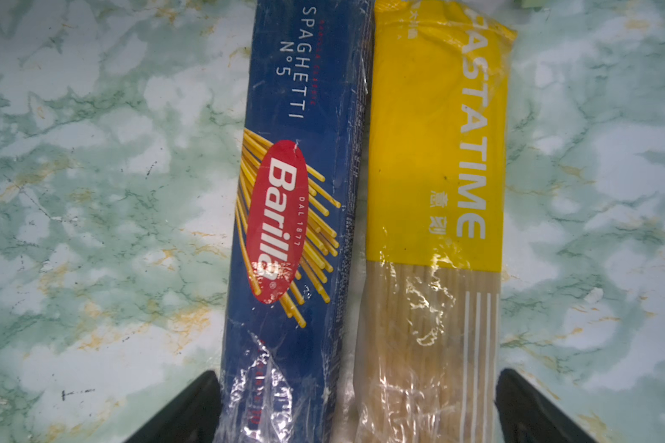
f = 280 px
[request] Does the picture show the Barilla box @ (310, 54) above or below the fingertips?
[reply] above
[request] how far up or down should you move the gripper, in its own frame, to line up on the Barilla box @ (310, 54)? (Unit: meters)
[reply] up 0.095
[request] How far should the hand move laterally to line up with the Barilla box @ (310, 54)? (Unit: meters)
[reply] left 0.025
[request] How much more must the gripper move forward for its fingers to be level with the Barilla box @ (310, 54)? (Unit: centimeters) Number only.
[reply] 12.9
